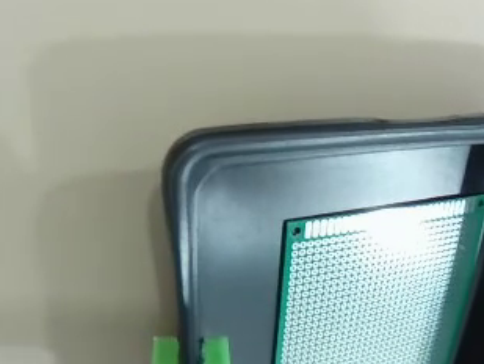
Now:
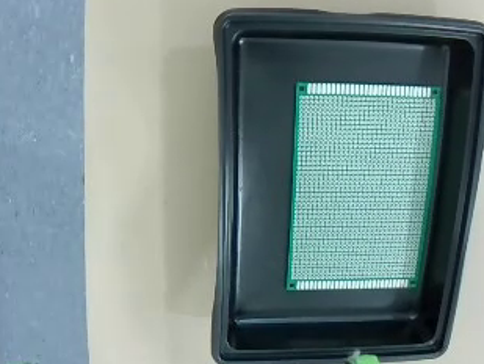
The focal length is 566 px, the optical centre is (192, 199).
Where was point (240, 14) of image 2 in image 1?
[221, 148]
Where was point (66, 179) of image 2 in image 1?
out of view
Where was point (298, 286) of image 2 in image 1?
out of view
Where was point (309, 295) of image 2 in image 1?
out of view
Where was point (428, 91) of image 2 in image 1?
[468, 205]
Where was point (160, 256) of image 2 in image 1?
out of view
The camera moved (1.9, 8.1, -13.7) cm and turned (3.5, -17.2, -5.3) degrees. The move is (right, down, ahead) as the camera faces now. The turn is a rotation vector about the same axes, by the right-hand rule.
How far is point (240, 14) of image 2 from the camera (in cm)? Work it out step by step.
Match in image 1: (221, 148)
Lens distortion: too large to triangulate
Depth by eye ≈ 24.7 cm
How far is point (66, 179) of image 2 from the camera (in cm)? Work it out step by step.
Match in image 1: out of view, so can't triangulate
Depth by eye ≈ 123.5 cm
